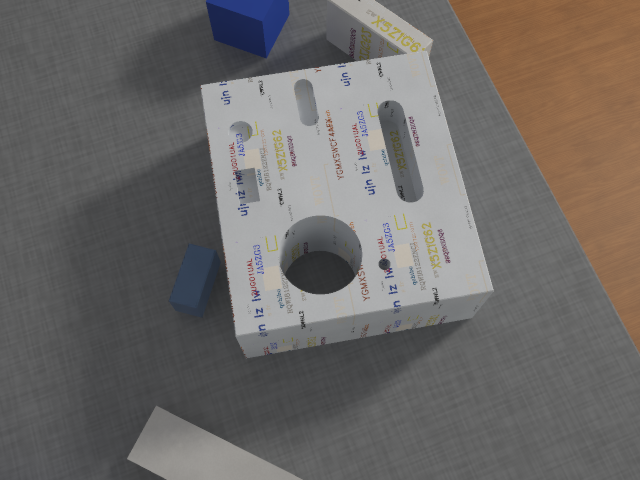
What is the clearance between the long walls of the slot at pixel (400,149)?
Around 1.5 cm.
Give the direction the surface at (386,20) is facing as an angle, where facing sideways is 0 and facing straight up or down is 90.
Around 90 deg.
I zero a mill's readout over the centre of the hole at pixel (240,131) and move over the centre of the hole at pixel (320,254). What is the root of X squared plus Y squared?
Around 8.6 cm.
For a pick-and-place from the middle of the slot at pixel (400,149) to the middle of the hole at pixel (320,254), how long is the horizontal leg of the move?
Around 7.6 cm.
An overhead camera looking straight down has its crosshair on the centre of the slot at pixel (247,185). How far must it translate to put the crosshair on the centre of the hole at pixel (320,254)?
Around 5.6 cm.
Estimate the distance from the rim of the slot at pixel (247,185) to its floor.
Around 0.6 cm.
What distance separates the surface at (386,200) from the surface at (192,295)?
Around 12.1 cm.
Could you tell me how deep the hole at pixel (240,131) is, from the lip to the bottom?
Around 0.4 cm.
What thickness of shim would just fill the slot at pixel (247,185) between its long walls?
Around 1.1 cm.
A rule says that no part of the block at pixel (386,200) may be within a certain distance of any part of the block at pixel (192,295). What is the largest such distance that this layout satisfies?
Around 0.7 cm.
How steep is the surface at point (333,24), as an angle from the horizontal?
Around 90 deg.
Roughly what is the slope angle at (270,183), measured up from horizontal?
Around 0 deg.
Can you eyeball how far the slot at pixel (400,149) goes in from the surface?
Around 2.3 cm.
